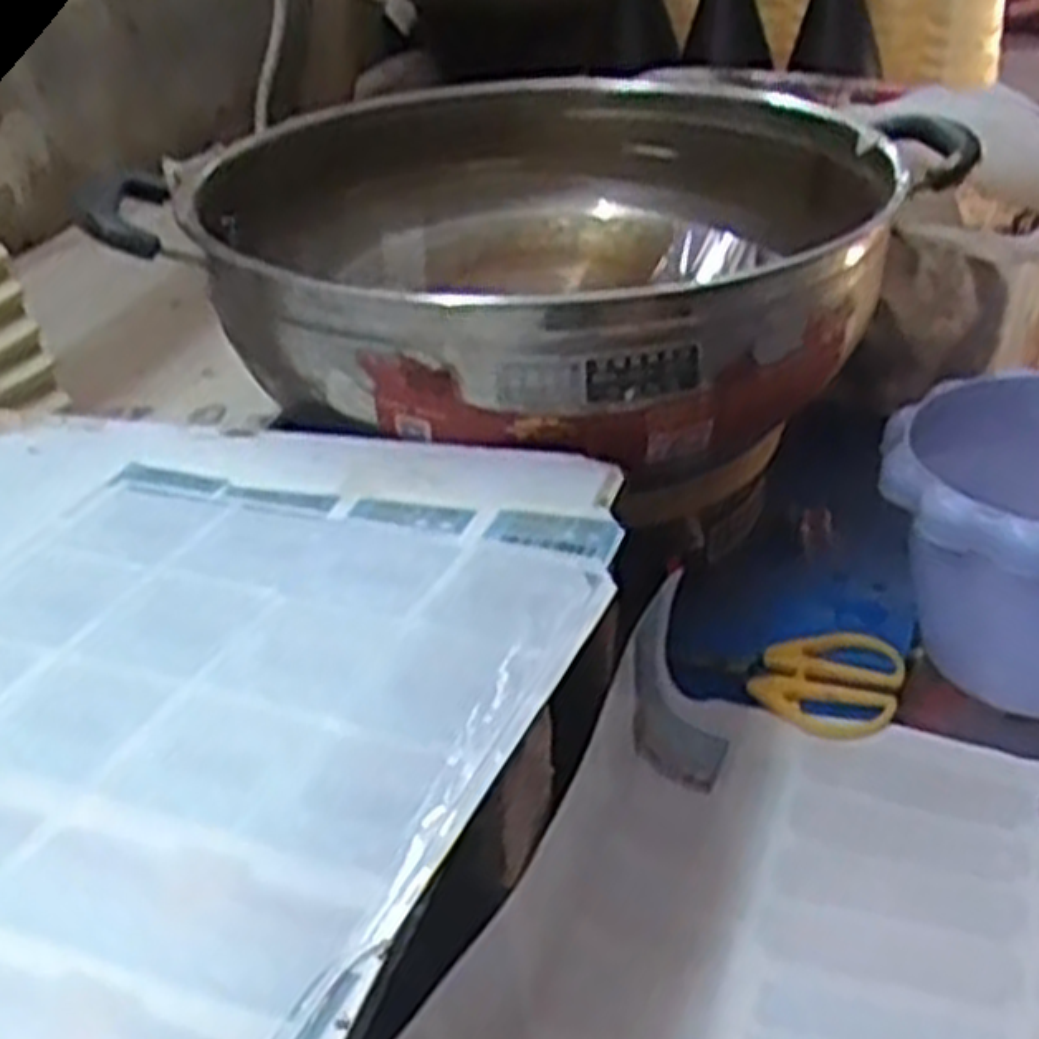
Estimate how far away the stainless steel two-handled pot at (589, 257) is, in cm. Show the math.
Opposite edges: (82, 212), (880, 297)
Real size ≈ 37.7 cm
Apparent size = sqrt((880 - 82)^2 + (297 - 212)^2) = 803 px
Focal length ≈ 1310 px
Depth = focal length * real size / apparent size = 1310 * 37.7 / 803 = 61.5 cm
